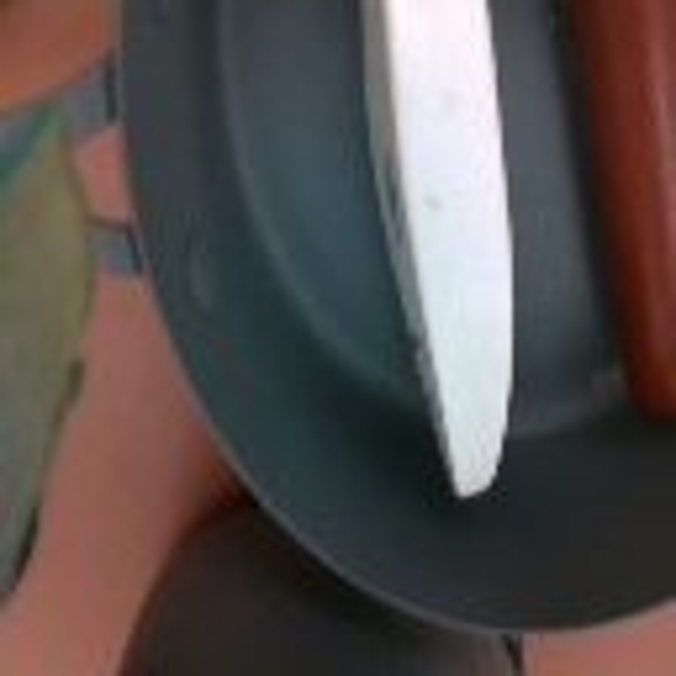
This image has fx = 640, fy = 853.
- distance from camera to the grey pot @ (293, 240) (centimeters): 14.2
- the surface at (266, 60) z-depth (centimeters): 13.1
- farther from lens, the surface at (499, 615) or the surface at (541, 351): surface at (541, 351)
